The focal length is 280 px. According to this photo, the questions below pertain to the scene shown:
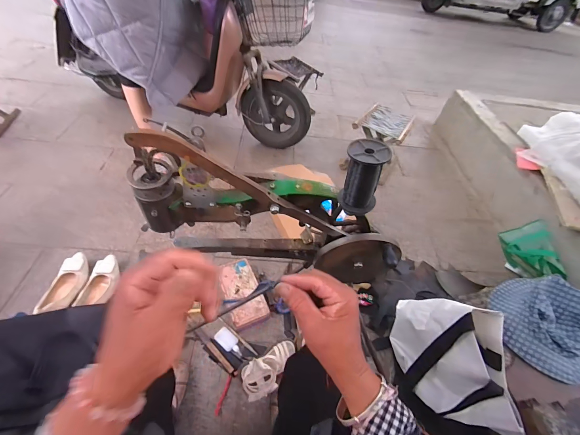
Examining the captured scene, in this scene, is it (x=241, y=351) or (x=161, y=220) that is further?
(x=241, y=351)

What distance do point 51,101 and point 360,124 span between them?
1.544 m

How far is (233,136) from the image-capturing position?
4.750 ft

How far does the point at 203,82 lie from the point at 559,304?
1356 mm

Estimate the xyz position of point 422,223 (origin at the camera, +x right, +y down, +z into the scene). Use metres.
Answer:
(0.519, 0.024, 1.109)

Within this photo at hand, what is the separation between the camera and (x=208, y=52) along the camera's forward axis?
1.116m

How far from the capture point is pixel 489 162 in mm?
1235

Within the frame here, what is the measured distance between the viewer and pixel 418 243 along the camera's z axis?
3.557 ft

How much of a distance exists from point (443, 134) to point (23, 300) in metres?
1.903

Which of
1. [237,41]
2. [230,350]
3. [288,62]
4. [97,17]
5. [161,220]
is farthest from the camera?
[288,62]

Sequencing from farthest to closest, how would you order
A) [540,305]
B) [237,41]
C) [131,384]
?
[237,41] → [540,305] → [131,384]

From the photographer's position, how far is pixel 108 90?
150.4 cm

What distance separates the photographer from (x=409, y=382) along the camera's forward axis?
0.705 metres

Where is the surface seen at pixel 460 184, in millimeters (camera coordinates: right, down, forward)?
(847, -162, 1402)

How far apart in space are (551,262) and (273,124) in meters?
1.155

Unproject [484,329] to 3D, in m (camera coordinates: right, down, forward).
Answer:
(0.438, 0.253, 0.637)

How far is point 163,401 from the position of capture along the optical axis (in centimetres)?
47.0

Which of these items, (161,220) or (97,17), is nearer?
(161,220)

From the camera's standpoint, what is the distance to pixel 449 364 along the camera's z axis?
0.630 m

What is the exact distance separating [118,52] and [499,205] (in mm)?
1571

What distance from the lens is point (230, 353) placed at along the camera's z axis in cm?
80.7

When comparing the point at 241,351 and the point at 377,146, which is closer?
the point at 377,146

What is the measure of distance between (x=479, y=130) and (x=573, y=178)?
515mm
